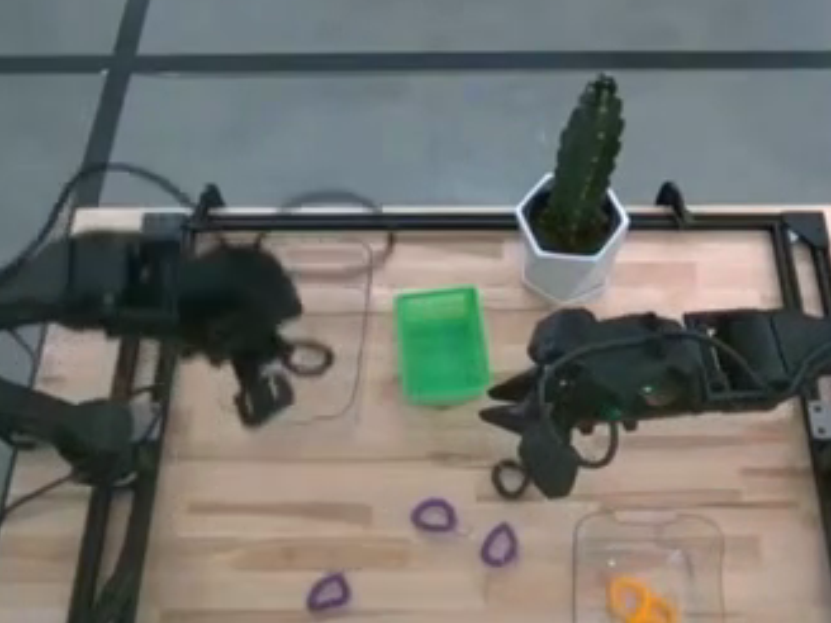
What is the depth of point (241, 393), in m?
0.754
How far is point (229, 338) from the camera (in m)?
0.739
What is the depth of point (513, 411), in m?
0.727
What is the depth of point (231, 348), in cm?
75.0
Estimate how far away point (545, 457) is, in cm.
65.2
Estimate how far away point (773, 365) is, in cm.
62.0
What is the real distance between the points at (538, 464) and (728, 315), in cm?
19.5
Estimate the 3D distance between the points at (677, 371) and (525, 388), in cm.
19.0
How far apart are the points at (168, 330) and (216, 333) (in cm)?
5.3
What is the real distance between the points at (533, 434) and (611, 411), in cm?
7.4
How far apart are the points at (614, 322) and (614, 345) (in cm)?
1.8
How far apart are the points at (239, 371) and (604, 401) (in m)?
0.348
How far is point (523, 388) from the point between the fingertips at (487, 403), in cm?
3.7
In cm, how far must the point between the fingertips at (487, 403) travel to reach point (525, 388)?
4.0
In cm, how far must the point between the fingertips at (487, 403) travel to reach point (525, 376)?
4.7
